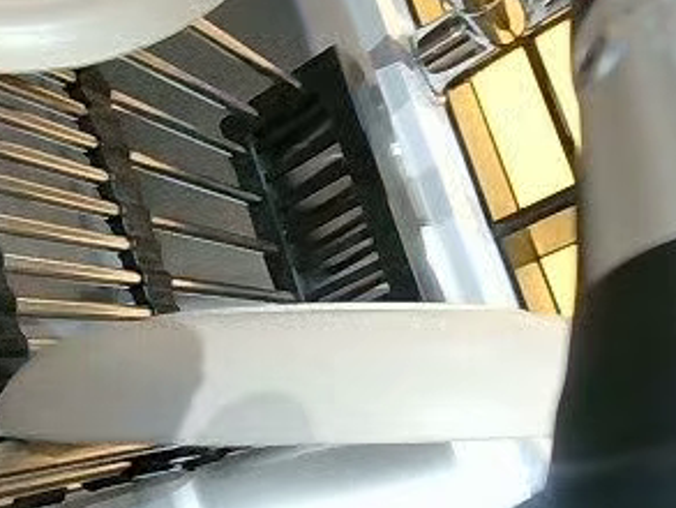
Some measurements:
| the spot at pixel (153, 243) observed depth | 0.314 m |
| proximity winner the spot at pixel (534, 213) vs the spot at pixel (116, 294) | the spot at pixel (116, 294) |
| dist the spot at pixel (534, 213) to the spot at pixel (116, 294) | 0.292 m |
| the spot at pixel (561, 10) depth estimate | 0.443 m |
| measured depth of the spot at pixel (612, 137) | 0.070 m |
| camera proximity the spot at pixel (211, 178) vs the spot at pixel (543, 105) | the spot at pixel (211, 178) |
